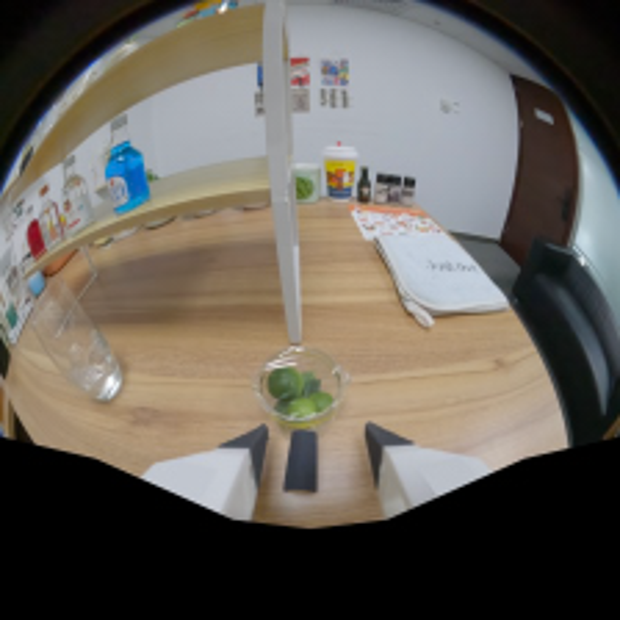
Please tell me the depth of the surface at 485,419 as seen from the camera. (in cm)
17.2 cm

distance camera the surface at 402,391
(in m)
0.206 m

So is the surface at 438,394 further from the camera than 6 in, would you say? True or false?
True

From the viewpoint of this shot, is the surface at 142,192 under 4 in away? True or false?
False

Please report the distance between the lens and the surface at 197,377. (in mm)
219 mm

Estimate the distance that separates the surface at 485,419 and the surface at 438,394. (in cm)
6.2 cm

